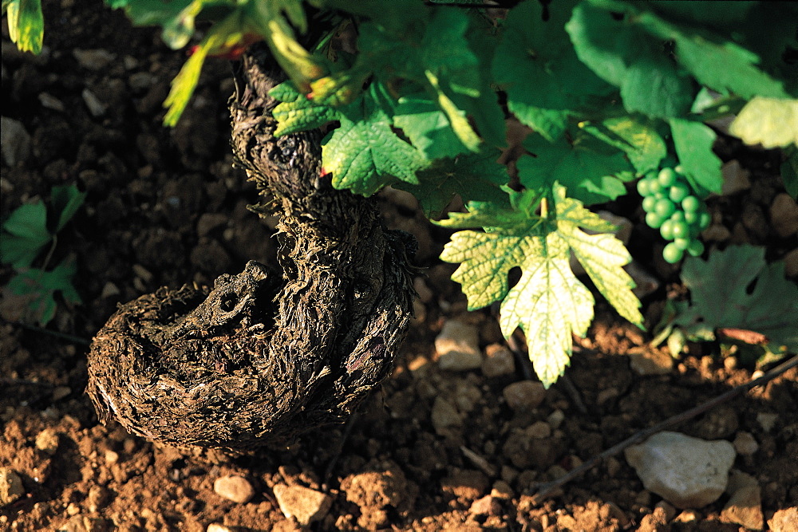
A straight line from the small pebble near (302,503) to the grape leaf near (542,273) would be 25.7 centimeters long.
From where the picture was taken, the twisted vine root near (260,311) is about 70.2 centimeters away.
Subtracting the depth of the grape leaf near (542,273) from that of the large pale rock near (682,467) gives 16.7 centimeters.
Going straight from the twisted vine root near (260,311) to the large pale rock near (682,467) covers 33.4 centimeters.
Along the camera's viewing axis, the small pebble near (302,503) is 76.2 centimeters out.
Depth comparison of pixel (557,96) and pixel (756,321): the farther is pixel (756,321).
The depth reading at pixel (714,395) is 86.7 centimeters.
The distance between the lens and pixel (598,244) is 61.9 centimeters.
